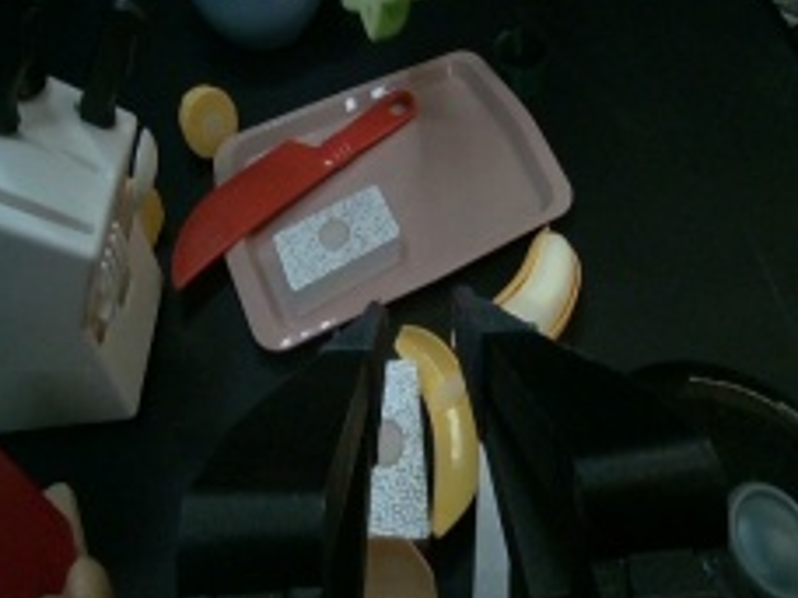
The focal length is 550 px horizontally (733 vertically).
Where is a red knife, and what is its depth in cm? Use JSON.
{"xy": [257, 194], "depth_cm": 39.2}
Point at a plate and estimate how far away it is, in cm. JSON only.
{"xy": [474, 173], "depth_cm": 41.8}
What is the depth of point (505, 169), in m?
0.421
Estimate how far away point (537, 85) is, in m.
0.469
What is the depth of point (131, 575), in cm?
27.9
